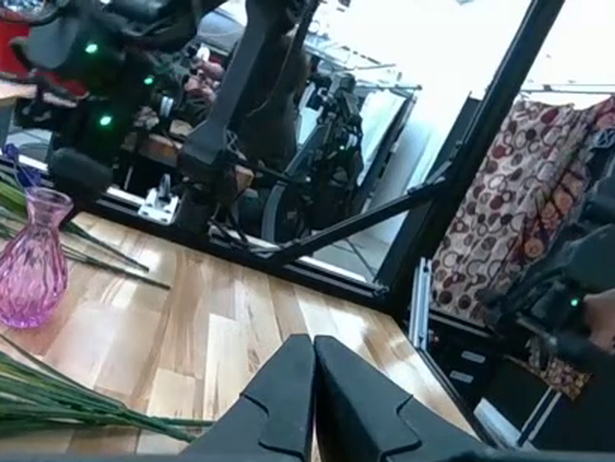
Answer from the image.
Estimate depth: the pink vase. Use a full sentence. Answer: The pink vase lies at roughly 39.5 centimetres from the camera.
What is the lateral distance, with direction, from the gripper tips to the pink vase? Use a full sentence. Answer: To line the gripper up with the pink vase, it needs to move 20.8 centimetres left.
